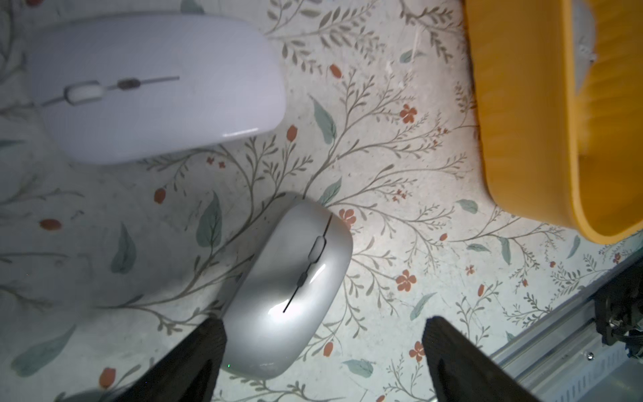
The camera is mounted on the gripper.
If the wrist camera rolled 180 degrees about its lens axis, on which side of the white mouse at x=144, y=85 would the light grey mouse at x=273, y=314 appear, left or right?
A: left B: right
A
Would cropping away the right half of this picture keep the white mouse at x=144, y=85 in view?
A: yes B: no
A
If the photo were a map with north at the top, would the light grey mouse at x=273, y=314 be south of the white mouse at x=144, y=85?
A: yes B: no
A
